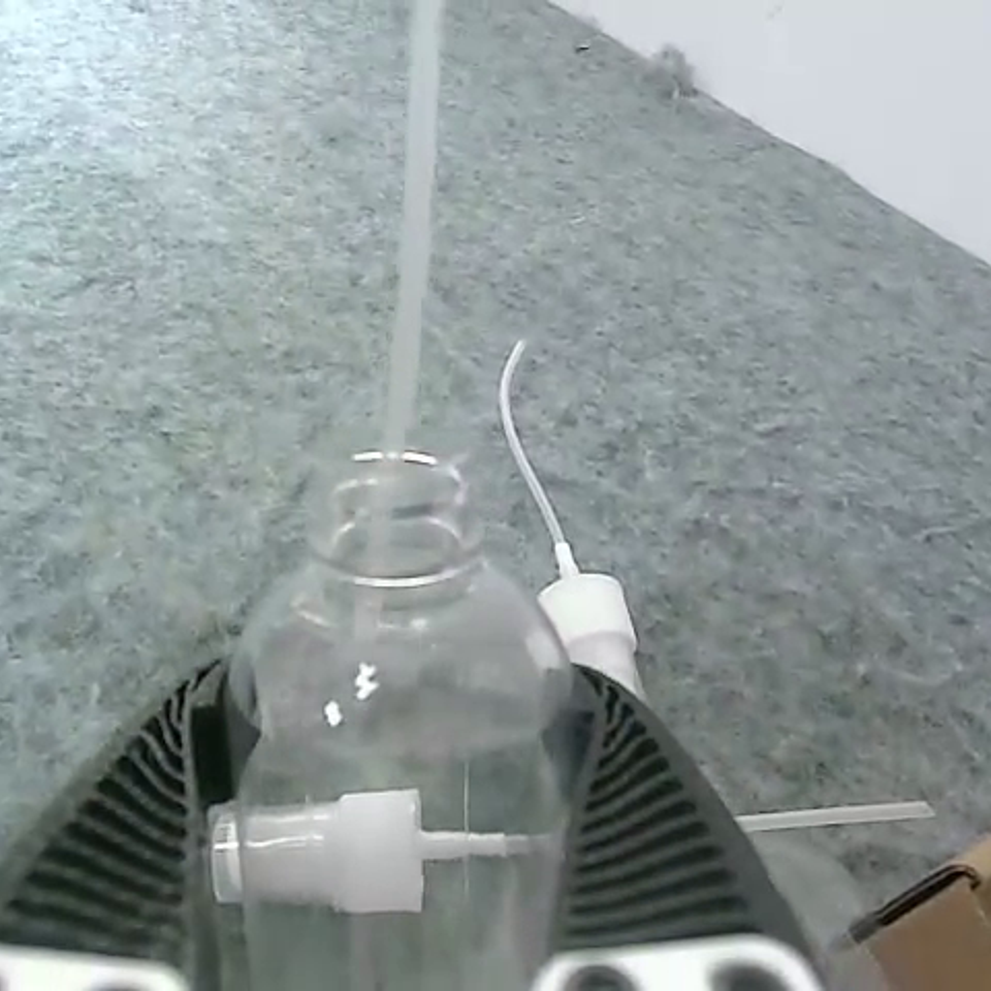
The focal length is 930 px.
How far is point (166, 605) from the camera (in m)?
0.220
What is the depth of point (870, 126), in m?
0.404
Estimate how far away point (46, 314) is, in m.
0.275
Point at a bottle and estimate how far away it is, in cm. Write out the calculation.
Location: (387, 847)
Opposite edges: (228, 721), (570, 721)
Apparent size = 570 - 228 = 342 px
Actual size: about 4.4 cm
Distance from the camera = focal length * actual size / apparent size = 930 * 4.4 / 342 = 12.0 cm
